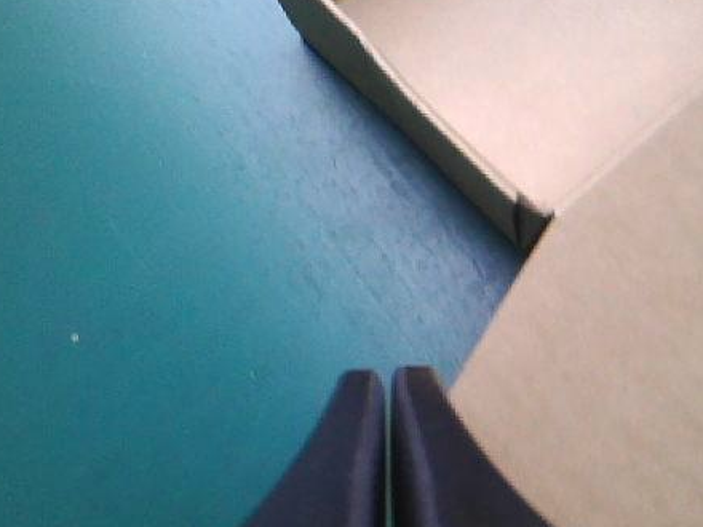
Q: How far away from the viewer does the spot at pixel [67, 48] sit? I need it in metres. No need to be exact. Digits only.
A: 0.44
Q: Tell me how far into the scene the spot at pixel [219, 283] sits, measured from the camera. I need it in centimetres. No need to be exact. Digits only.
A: 40
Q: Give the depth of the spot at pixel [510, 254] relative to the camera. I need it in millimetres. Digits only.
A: 381
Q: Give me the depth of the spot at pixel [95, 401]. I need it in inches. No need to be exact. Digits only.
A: 16
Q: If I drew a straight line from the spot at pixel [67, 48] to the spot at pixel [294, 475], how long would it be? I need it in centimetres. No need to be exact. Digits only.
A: 40
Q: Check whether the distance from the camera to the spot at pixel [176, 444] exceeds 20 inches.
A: No
